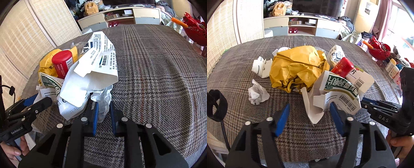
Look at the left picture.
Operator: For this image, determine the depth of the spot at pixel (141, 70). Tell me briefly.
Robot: From the lens, the spot at pixel (141, 70) is about 14.7 cm away.
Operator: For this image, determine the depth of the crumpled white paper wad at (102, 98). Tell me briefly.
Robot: From the lens, the crumpled white paper wad at (102, 98) is about 12.6 cm away.
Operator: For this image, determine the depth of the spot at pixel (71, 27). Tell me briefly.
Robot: From the lens, the spot at pixel (71, 27) is about 77.2 cm away.
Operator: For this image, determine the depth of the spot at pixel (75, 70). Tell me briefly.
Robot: From the lens, the spot at pixel (75, 70) is about 8.2 cm away.
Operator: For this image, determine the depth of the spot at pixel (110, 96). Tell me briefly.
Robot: From the lens, the spot at pixel (110, 96) is about 12.7 cm away.
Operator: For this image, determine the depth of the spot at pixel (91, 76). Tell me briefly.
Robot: From the lens, the spot at pixel (91, 76) is about 10.2 cm away.
